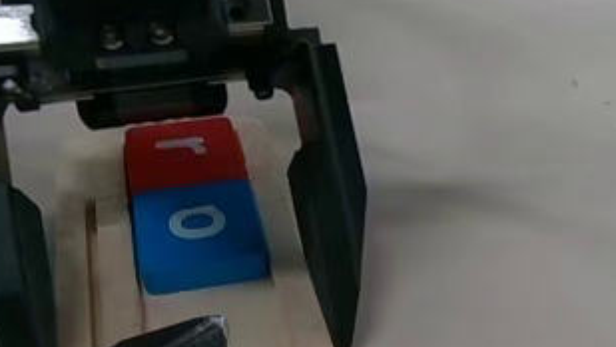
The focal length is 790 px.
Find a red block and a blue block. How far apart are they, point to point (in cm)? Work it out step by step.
Red block: at (192, 150), depth ≈ 22.1 cm
Blue block: at (198, 234), depth ≈ 19.7 cm
Difference across the image ≈ 2.6 cm
Depth difference = 22.1 − 19.7 = 2.4 cm
Straight-line distance = √(difference across the image² + depth difference²) = √(2.6² + 2.4²) = 3.5 cm
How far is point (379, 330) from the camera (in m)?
0.192
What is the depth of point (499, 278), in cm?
20.8
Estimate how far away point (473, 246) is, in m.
0.217
